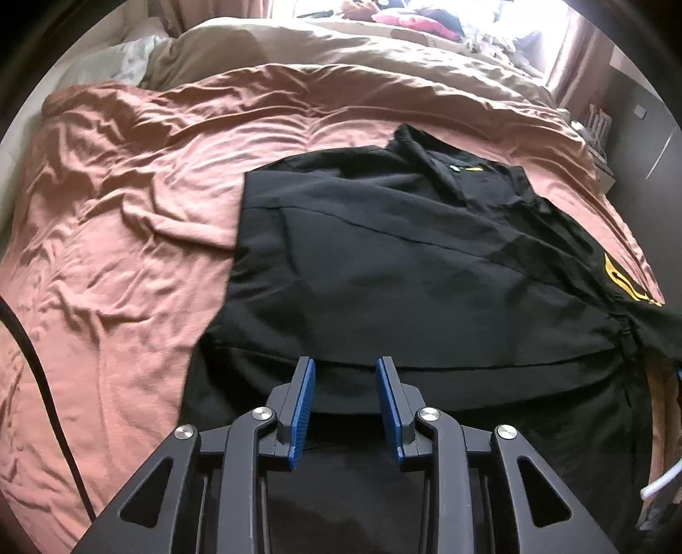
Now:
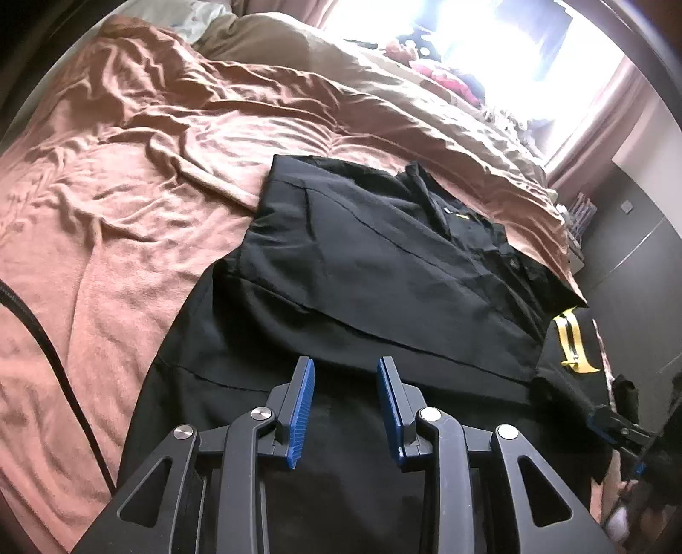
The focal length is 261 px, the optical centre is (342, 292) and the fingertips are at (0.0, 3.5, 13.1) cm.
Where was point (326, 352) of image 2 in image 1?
[334, 398]
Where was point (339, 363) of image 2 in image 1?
[350, 411]
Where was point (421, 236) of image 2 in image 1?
[429, 216]
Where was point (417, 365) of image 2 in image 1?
[446, 385]
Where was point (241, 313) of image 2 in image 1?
[239, 382]
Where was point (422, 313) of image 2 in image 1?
[444, 317]
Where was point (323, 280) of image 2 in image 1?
[317, 319]
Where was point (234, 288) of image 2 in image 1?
[225, 359]
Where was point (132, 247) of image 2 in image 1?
[131, 331]
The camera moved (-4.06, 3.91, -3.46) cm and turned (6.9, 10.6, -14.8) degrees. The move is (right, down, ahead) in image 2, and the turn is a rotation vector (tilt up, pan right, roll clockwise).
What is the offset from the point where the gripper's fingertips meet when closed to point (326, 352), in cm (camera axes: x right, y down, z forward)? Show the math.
Match in image 1: (334, 398)
Lens distortion: small
Without the rotation = (334, 398) rotated by (-6.9, -10.6, 14.8) degrees = (249, 428)
Disparity in x = 249 - 326 = -77 px
Pixels from centre = 249 - 342 = -93 px
Depth = (focal length * move right - pixels from centre * move ahead) / disparity = (261 * (-4.06) - (-93) * (-3.46)) / (-77) = (-1059.66 - 321.78) / (-77) = -1381.44 / (-77) = 17.9 cm
Right of the camera = (x - centre x) * depth / focal length = (326 - 342) * 17.9 / 261 = -1.1 cm
Down from the camera = (y - centre y) * depth / focal length = (352 - 292) * 17.9 / 261 = 4.1 cm
From the fingertips = (right, down, depth) - fingertips = (-1.1, 4.1, 17.9) - (0.0, 3.5, 13.1) = (-1.1, 0.6, 4.8) cm
Would closing now pinch that exact spot? no
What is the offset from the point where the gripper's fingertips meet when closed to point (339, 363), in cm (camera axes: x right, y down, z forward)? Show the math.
Match in image 1: (350, 411)
Lens distortion: too large to triangulate
Estimated depth ~ 17.1 cm
Right of the camera ~ -0.3 cm
Down from the camera ~ 4.8 cm
From the fingertips = (right, down, depth) - fingertips = (-0.3, 4.8, 17.1) - (0.0, 3.5, 13.1) = (-0.3, 1.3, 4.0) cm
Would closing now pinch that exact spot? no
